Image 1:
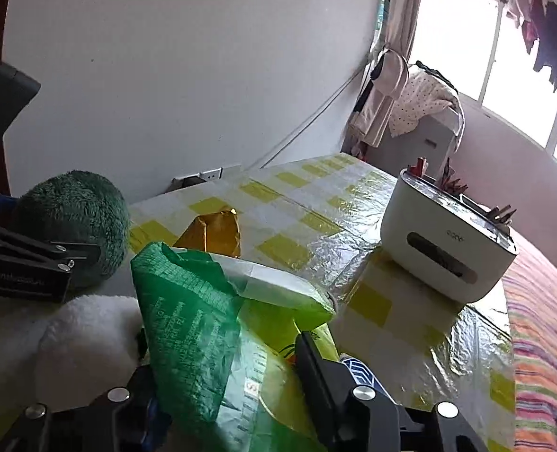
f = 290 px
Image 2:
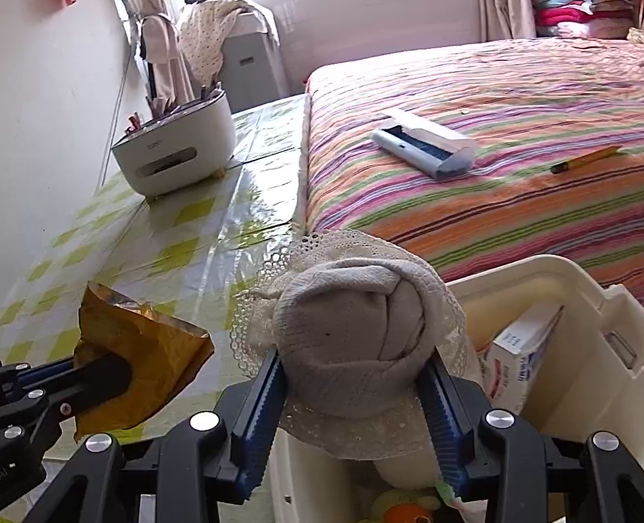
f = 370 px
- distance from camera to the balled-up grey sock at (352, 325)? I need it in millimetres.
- 96 mm.
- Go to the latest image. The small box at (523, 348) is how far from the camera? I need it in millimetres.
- 185 mm.
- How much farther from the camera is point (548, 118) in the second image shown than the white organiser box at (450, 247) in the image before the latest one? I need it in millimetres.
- 89 mm.
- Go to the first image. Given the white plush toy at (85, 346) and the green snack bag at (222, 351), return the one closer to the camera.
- The green snack bag.
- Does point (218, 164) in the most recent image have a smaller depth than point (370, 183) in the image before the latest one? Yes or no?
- Yes.
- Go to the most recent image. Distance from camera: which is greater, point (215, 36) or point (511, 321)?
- Point (215, 36).
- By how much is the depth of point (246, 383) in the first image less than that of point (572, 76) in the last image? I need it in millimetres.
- 530 mm.
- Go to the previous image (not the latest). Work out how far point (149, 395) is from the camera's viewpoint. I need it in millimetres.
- 66 mm.
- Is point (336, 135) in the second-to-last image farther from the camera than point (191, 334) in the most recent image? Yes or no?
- Yes.
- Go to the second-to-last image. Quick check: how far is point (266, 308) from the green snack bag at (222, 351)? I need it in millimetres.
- 32 mm.
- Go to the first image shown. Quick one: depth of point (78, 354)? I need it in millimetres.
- 119 mm.
